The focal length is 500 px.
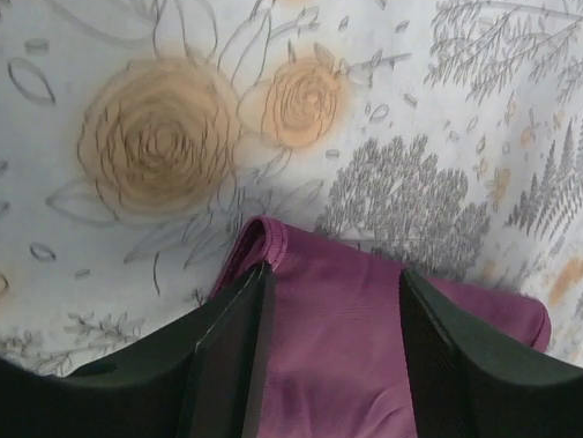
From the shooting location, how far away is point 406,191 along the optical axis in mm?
190

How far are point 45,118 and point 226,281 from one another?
68 millimetres

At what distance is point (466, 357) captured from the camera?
0.075 meters

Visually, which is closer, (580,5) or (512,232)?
(580,5)

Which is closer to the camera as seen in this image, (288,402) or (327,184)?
(327,184)

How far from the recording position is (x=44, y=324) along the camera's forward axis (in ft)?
0.398

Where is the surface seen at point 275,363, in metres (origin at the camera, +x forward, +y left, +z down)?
(0.174, 0.005, 0.050)

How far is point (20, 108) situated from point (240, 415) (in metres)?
0.075

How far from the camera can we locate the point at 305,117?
14.3cm

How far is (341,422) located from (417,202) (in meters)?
0.096

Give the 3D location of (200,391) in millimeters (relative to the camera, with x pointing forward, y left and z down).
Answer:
(76, 13, 26)

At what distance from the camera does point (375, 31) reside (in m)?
0.146

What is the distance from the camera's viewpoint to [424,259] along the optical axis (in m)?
0.222

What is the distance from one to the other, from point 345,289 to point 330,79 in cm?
7.7

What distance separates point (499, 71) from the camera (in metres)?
0.196

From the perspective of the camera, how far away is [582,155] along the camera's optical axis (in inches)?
11.60

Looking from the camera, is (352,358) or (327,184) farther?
(352,358)

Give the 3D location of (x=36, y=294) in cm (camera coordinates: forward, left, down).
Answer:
(11.7, 5.7, 1.7)

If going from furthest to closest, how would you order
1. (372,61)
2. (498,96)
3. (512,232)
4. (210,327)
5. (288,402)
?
(512,232) > (498,96) > (288,402) > (372,61) > (210,327)

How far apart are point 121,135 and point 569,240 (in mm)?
341

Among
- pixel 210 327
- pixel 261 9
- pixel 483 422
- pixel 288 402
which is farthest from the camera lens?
pixel 288 402

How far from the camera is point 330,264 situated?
0.564 feet

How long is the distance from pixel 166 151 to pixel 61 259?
3.4cm
